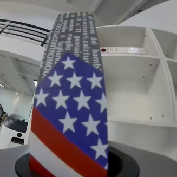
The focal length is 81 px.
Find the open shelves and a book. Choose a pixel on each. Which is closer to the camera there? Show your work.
Open shelves: at (146, 86), depth ≈ 45.6 cm
Book: at (71, 119), depth ≈ 5.5 cm
Compare the depths: 5.5 < 45.6
Closer to the camera: book
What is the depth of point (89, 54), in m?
0.071
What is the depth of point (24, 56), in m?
1.706
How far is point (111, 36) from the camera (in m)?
0.517
